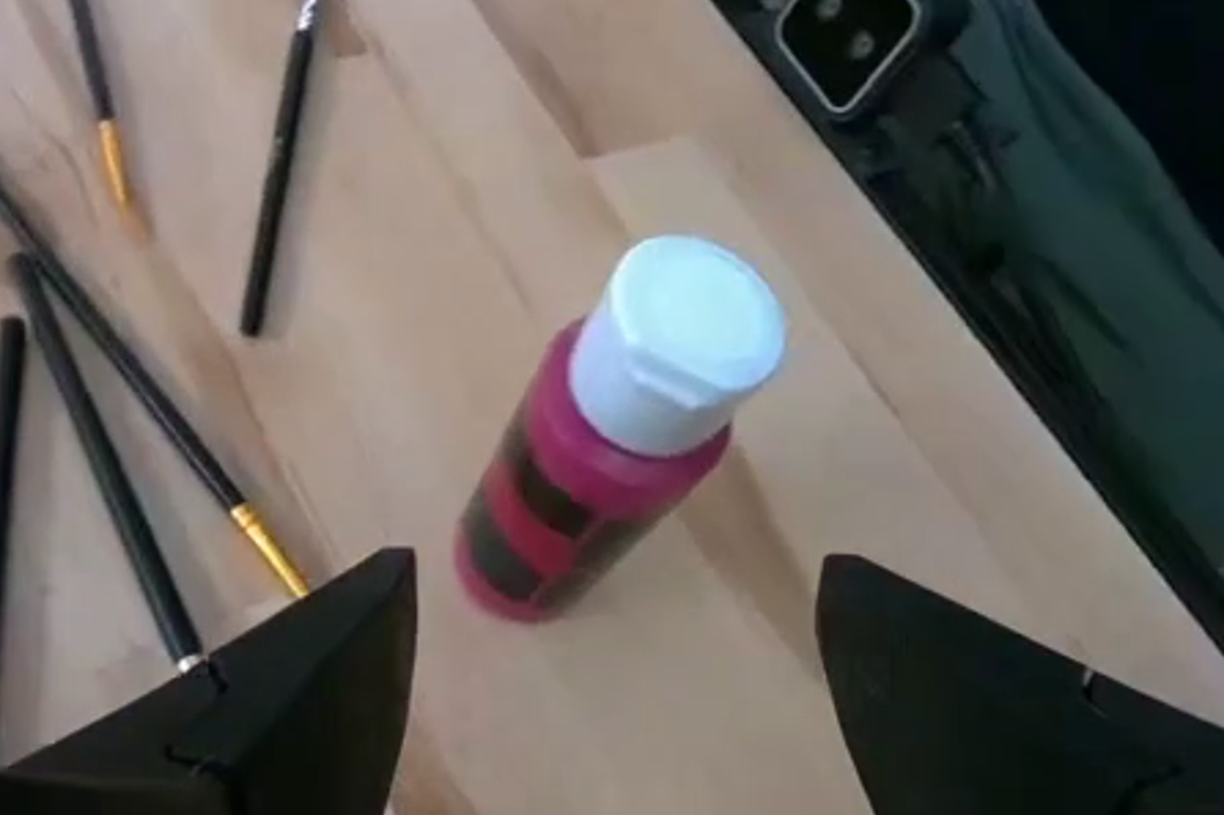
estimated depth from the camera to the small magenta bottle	13 cm
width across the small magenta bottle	3 cm
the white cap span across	3 cm
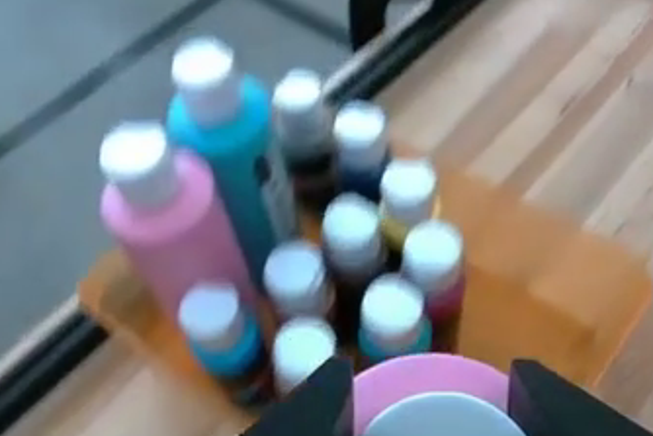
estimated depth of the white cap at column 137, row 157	25 cm
